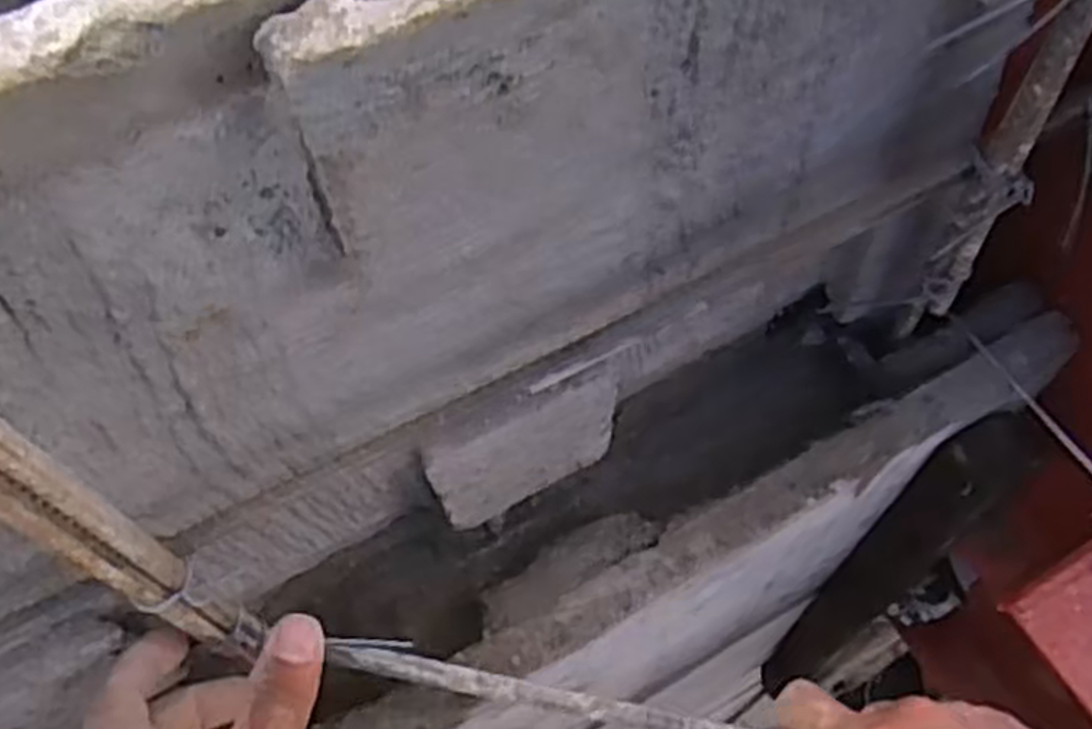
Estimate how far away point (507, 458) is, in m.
0.485
